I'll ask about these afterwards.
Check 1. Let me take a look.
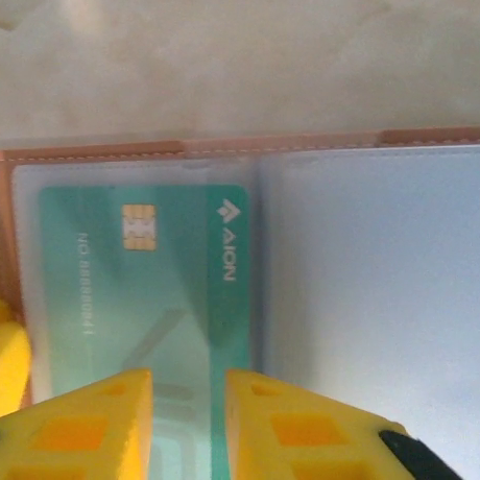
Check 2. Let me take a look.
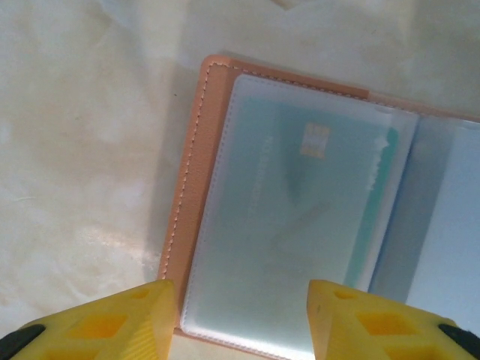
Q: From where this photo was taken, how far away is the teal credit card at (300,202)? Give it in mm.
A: 101 millimetres from the camera.
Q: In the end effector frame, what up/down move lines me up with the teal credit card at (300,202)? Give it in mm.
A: 22 millimetres up relative to the gripper axis.
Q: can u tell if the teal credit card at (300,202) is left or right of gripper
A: Easy: right.
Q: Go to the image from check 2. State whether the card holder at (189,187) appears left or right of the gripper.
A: I'm going with left.
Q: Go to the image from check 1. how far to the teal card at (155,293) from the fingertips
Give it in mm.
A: Around 24 millimetres to the teal card at (155,293).
